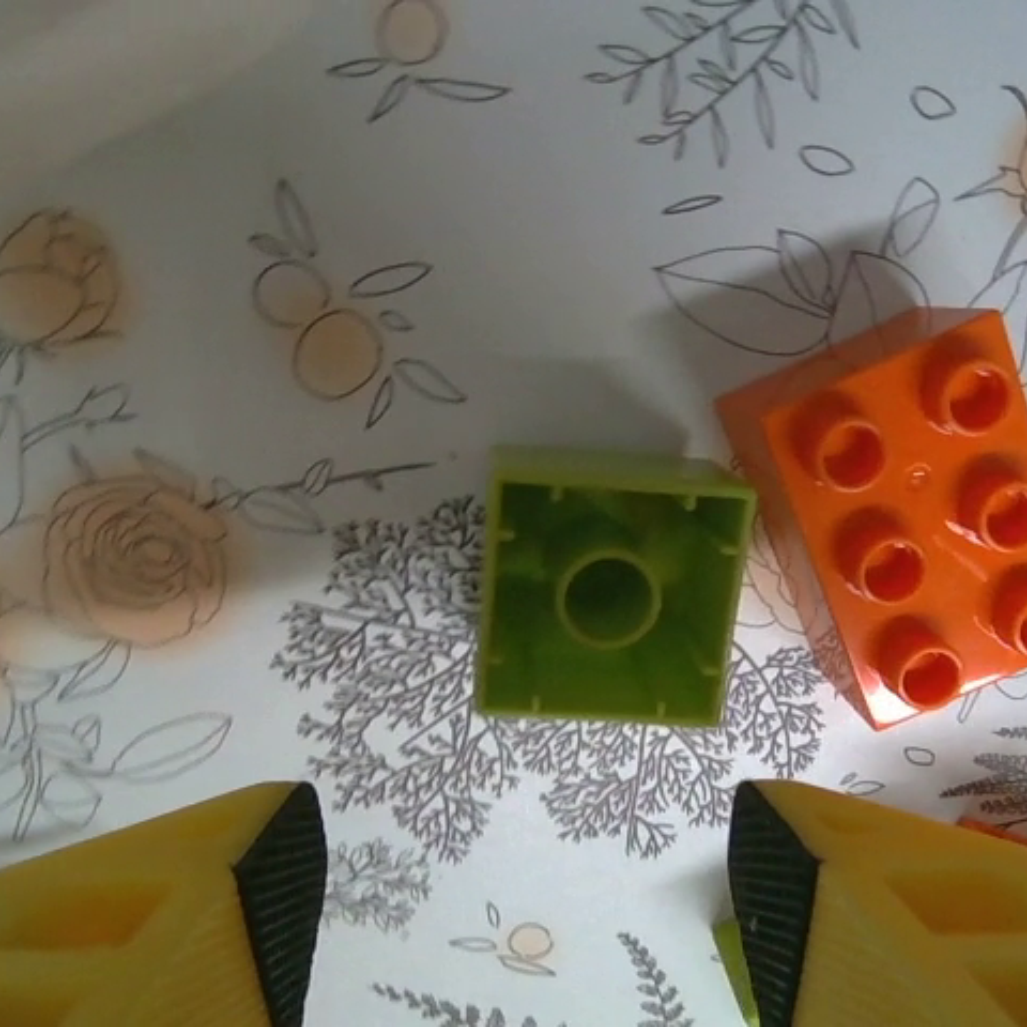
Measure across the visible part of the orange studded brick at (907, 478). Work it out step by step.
Actual size ≈ 4.9 cm
Edges: (848, 339), (993, 679)
Size in the image = √((993 − 848)² + (679 − 339)²) = 370 px
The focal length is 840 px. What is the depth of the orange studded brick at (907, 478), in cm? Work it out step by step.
Distance from the camera = focal length × actual size / size in the image = 840 × 4.9 / 370 = 11.1 cm
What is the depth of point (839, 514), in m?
0.104
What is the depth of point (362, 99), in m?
0.107
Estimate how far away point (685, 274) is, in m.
0.115
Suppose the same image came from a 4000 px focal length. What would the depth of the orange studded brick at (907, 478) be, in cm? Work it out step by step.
Distance from the camera = focal length × actual size / size in the image = 4000 × 4.9 / 370 = 53.0 cm
